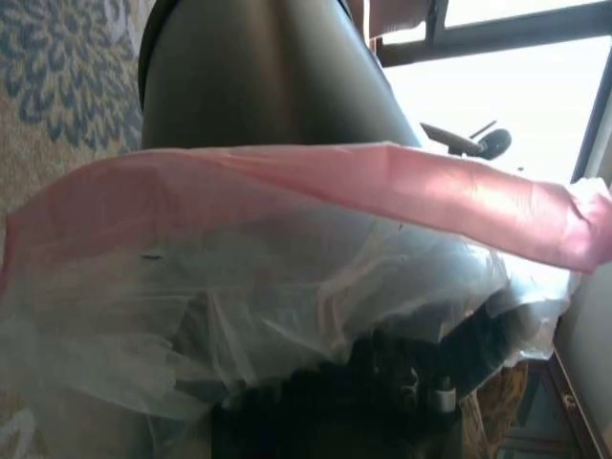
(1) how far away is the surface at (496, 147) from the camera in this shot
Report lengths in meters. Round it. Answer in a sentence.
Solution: In this image, the depth of the surface at (496, 147) is roughly 1.8 metres.
